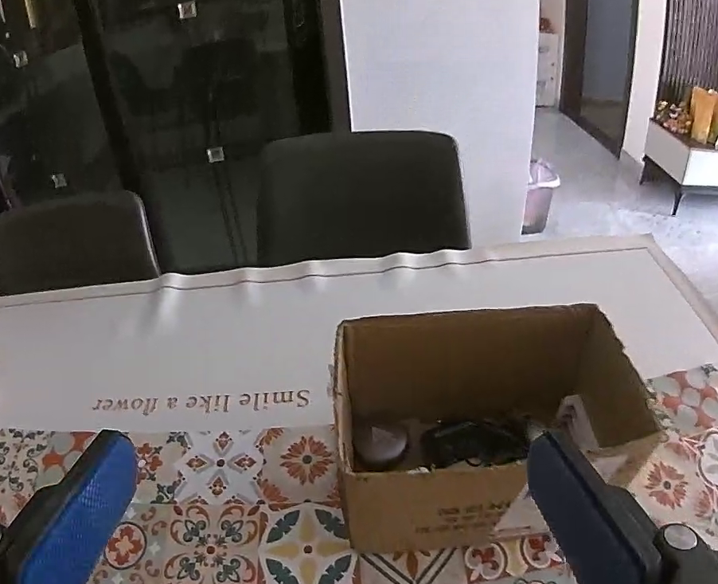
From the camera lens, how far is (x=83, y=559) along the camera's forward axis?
0.08m

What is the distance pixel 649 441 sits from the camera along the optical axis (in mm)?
291

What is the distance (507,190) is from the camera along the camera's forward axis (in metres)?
1.64

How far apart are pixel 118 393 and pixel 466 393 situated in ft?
1.37

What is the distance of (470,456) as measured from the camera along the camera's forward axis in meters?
0.42

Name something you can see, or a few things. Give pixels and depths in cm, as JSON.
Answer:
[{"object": "patterned table runner", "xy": [210, 568], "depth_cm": 38.1}]

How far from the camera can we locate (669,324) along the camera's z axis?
0.58 metres

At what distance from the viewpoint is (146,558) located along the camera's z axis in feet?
1.26

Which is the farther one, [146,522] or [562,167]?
[562,167]

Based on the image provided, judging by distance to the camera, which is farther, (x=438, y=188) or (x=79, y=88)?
(x=79, y=88)

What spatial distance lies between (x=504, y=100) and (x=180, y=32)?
1044 mm

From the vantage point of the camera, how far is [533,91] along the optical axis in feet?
4.64

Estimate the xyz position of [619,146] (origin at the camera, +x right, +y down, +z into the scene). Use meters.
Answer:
(1.651, -0.914, 2.682)

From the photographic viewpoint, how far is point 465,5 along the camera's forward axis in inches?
48.65

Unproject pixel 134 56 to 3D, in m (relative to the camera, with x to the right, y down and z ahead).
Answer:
(-0.713, -0.761, 1.326)

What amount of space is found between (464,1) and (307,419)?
1267mm

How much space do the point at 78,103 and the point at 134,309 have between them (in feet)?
3.90

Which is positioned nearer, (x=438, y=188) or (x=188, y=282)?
(x=188, y=282)
